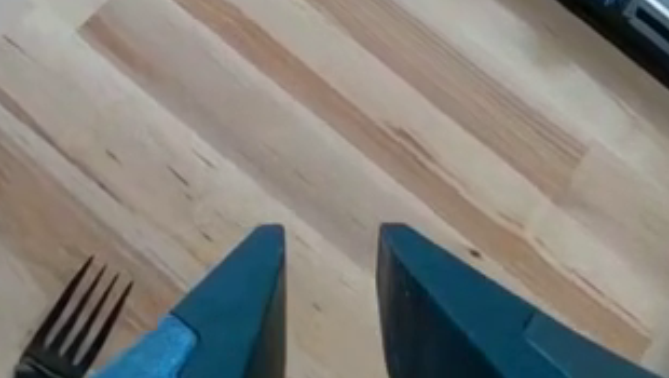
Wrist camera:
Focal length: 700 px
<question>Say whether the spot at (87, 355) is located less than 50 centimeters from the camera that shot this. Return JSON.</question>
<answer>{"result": true}</answer>
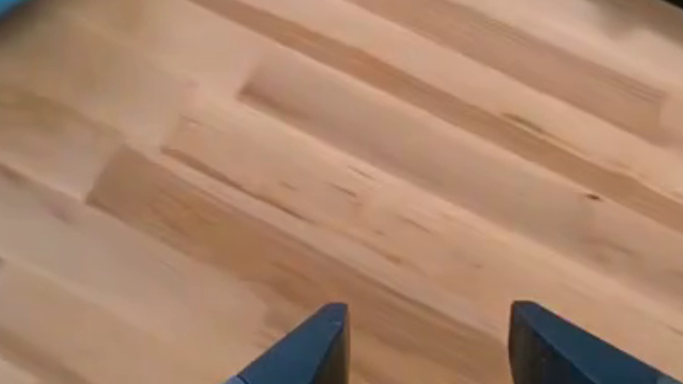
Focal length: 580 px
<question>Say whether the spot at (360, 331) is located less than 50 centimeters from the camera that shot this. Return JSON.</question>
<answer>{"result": true}</answer>
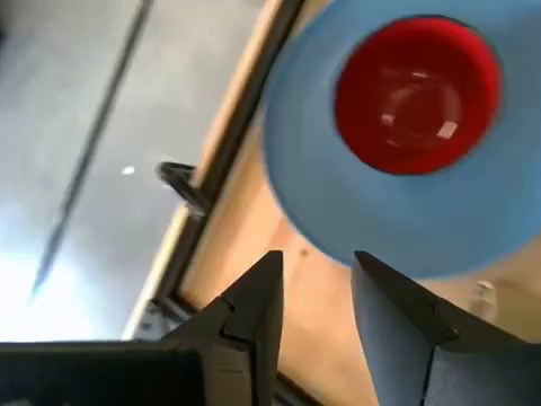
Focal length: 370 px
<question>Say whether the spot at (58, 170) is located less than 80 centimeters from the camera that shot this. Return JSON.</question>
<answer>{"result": false}</answer>
